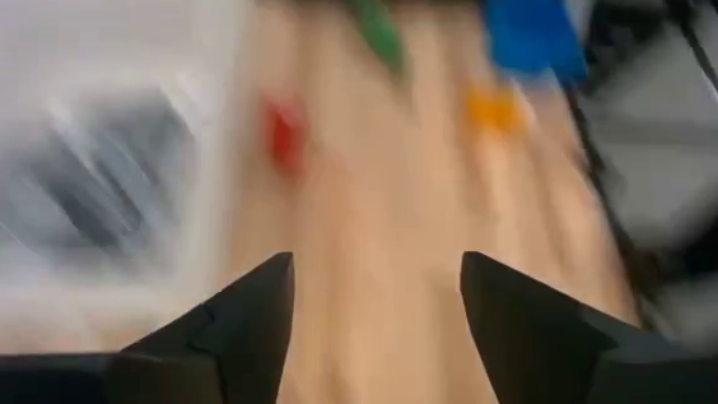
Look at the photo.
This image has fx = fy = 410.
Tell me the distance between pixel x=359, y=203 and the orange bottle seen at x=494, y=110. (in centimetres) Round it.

Roughly 25 centimetres.

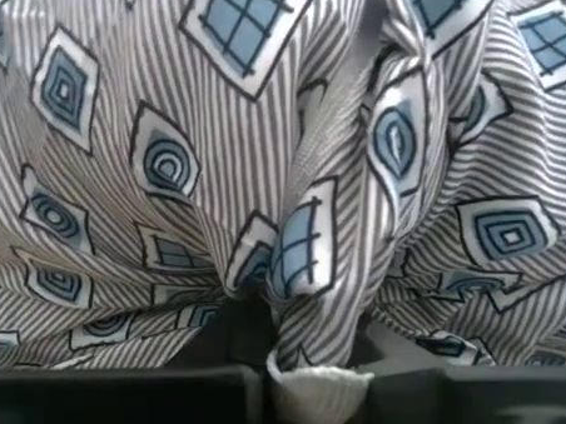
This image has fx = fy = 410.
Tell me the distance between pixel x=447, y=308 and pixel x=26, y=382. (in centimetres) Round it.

Roughly 10 centimetres.

